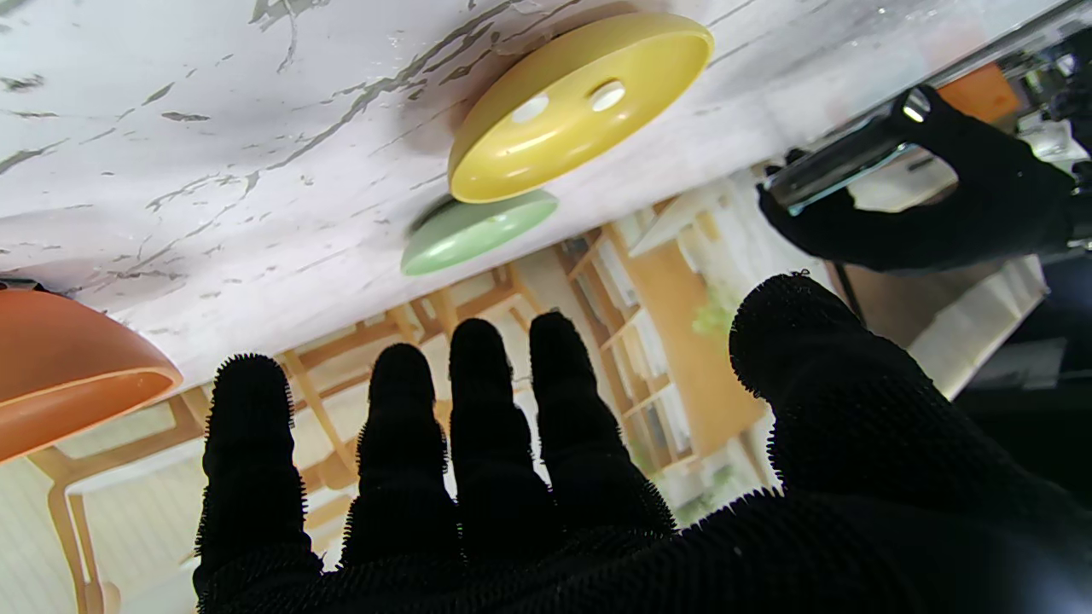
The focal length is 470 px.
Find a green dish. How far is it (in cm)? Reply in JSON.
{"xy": [464, 231], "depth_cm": 23.0}
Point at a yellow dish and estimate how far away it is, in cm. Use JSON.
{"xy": [589, 88], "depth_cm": 17.7}
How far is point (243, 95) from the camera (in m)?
0.103
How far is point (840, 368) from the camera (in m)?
0.065
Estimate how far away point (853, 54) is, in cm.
30.6
